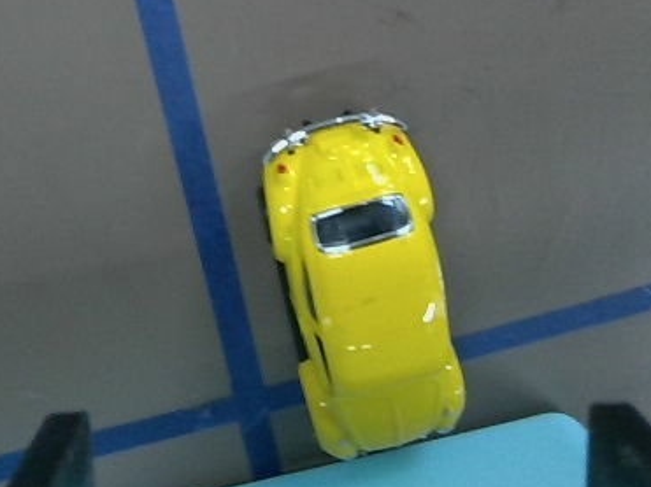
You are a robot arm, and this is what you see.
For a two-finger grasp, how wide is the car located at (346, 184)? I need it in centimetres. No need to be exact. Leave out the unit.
4
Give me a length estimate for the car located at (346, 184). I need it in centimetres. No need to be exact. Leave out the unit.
10
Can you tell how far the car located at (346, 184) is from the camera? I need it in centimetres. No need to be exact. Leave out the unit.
22
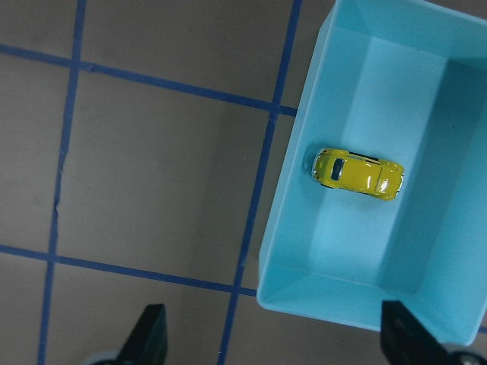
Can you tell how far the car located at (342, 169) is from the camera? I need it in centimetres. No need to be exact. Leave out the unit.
41
